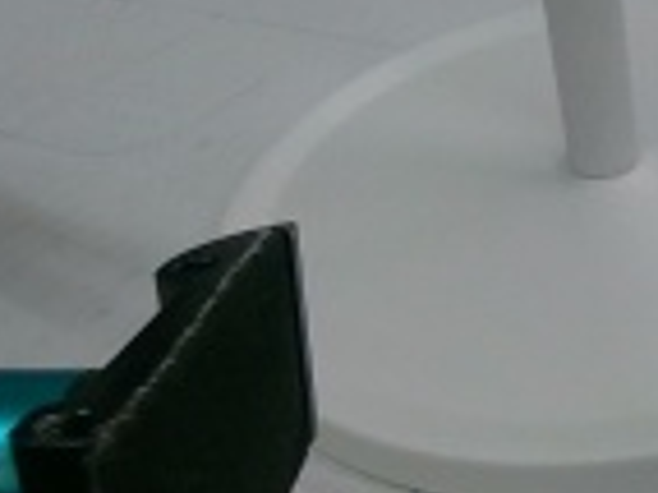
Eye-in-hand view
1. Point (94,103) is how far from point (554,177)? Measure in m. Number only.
0.203
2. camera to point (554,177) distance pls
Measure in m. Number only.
0.255
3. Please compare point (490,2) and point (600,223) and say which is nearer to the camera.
point (600,223)
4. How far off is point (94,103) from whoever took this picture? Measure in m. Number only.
0.398
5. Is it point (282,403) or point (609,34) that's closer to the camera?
point (282,403)
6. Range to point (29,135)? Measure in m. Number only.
0.389
